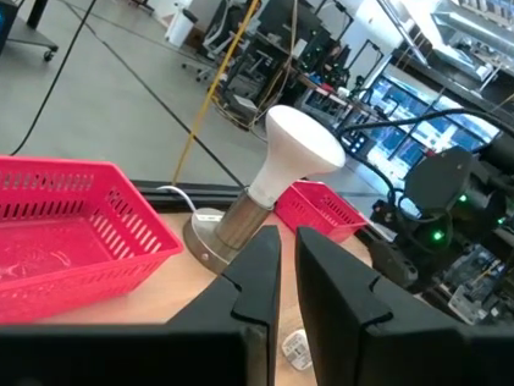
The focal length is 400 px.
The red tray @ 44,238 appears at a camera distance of 12.1 inches.
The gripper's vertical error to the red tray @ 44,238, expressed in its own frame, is 3.9 inches down.
